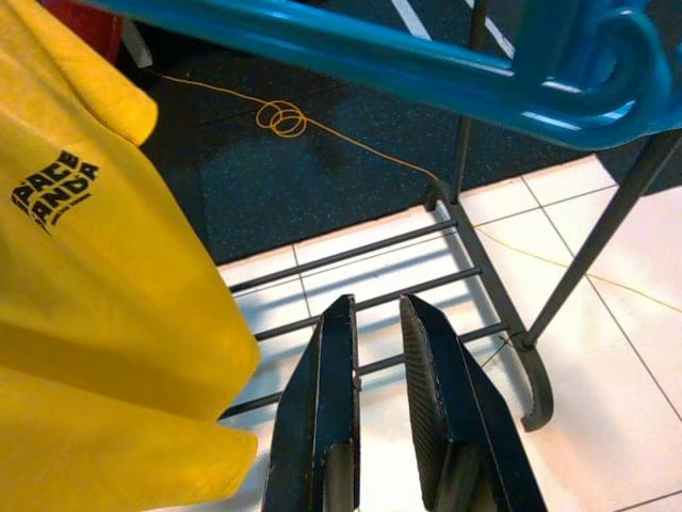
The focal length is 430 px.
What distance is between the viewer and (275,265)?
3.039 ft

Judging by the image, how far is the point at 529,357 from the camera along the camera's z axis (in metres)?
0.606

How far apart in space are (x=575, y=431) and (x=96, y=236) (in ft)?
2.400

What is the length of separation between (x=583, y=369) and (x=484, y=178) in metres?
0.459

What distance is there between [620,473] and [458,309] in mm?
348

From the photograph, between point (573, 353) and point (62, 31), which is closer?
point (62, 31)

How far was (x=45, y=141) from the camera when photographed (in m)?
0.316

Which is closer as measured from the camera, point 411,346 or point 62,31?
point 411,346

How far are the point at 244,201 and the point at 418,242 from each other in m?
0.414

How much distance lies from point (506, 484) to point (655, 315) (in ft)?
2.956

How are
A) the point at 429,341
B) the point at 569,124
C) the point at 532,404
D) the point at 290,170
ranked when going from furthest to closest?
the point at 290,170 > the point at 532,404 > the point at 569,124 > the point at 429,341

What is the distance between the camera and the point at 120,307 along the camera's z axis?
1.215 feet

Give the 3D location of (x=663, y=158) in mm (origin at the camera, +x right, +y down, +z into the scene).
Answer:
(235, -66, 314)

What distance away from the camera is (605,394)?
0.711 m

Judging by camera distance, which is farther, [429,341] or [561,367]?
[561,367]

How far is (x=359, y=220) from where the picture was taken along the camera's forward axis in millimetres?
962

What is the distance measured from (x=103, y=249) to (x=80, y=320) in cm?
6.0

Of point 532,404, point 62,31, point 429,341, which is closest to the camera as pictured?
point 429,341

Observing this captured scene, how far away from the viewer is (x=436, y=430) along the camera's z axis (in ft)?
0.240

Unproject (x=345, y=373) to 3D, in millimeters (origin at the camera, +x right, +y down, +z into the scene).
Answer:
(1, 23, 79)

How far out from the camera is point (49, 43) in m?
0.333

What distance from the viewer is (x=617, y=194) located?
37.0 centimetres

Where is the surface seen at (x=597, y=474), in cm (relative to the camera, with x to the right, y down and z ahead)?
(38.7, 34.4, 65.0)
